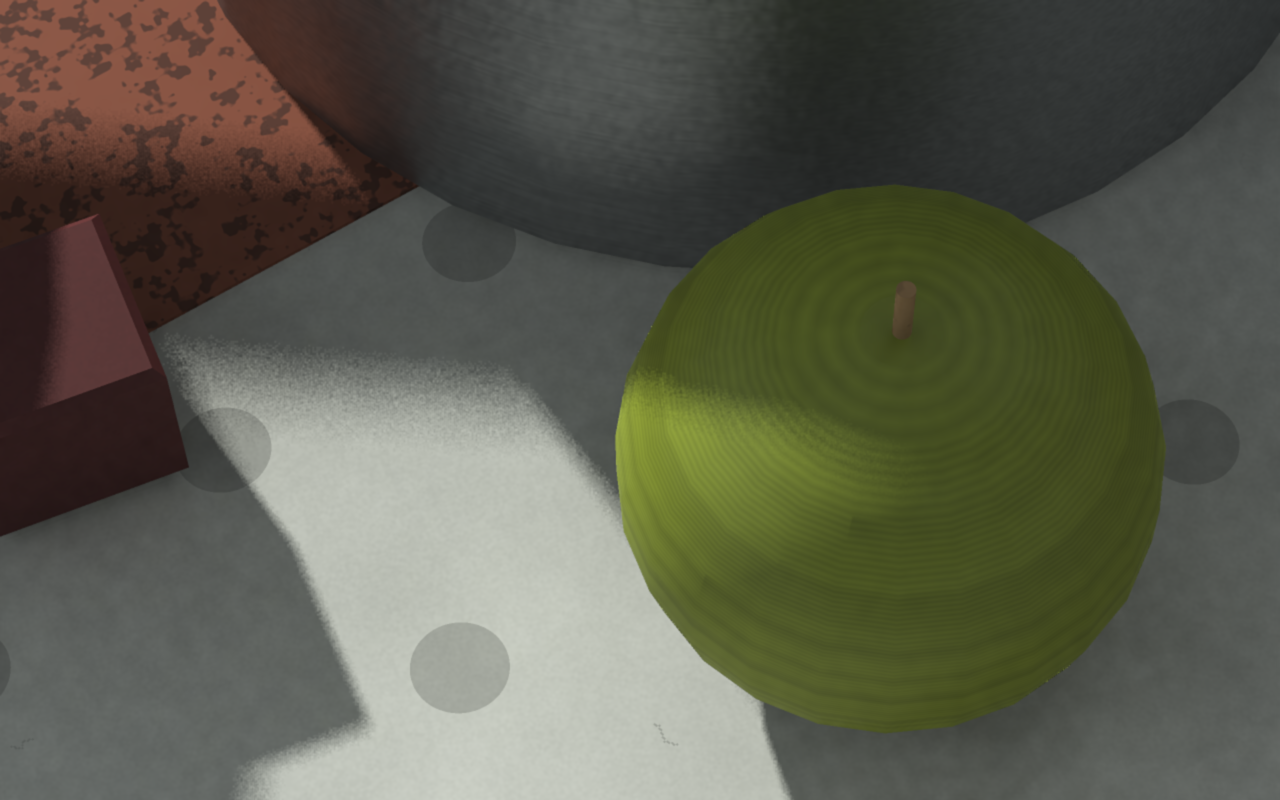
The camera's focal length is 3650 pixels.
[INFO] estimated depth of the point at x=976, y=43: 49.6 cm
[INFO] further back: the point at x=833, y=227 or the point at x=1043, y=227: the point at x=1043, y=227
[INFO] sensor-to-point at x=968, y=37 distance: 49.4 cm
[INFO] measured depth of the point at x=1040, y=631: 46.7 cm
